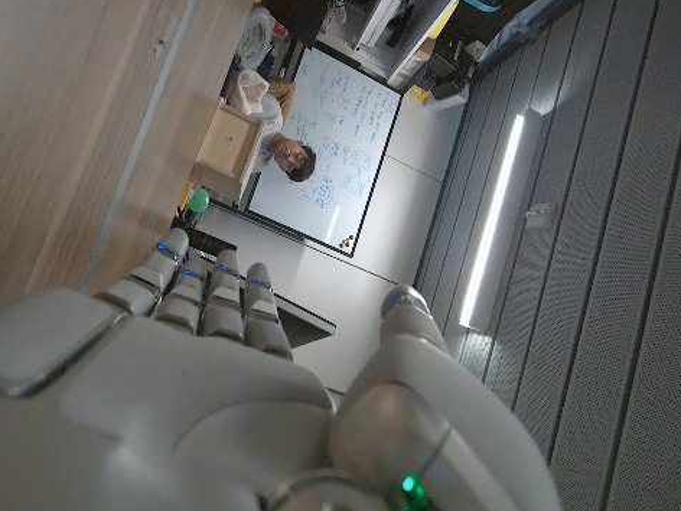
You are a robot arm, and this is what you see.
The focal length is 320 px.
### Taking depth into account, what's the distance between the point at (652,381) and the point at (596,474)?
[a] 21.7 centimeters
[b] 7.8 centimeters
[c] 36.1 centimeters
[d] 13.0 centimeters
[c] 36.1 centimeters

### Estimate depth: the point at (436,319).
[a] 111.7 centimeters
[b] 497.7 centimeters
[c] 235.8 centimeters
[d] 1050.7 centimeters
[c] 235.8 centimeters

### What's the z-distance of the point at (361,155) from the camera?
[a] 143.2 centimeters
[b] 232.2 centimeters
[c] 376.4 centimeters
[b] 232.2 centimeters

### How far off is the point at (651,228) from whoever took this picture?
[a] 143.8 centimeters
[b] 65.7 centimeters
[a] 143.8 centimeters

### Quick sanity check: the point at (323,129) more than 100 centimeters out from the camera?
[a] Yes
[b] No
[a] Yes

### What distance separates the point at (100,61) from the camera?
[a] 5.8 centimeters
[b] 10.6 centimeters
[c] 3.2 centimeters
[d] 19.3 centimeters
[d] 19.3 centimeters

